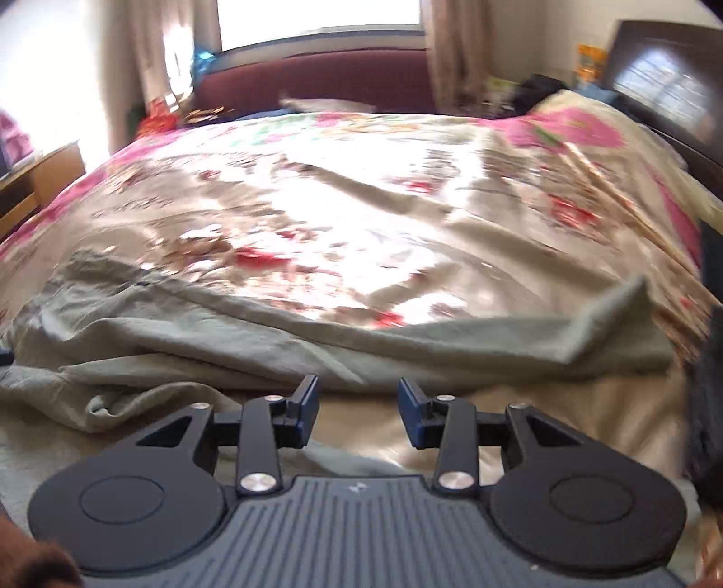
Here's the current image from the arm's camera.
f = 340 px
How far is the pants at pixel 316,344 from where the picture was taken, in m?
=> Roughly 0.262 m
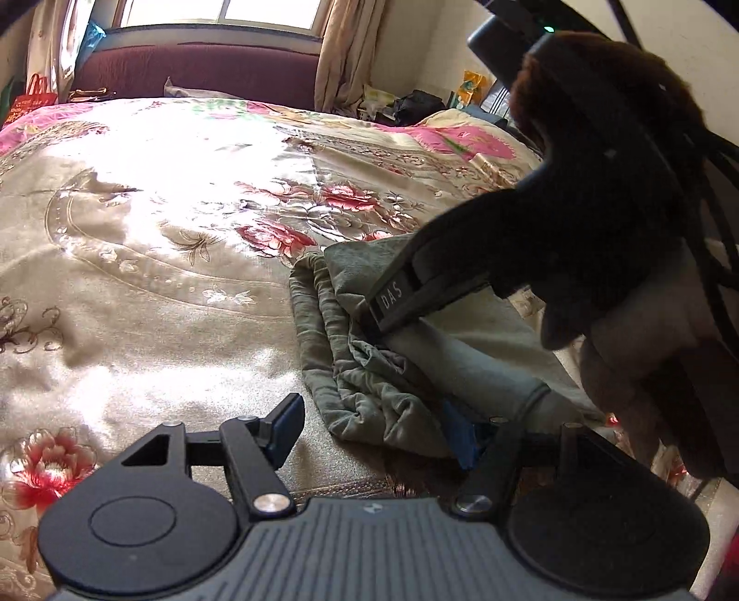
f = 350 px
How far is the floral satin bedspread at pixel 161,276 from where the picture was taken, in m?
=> Roughly 0.227 m
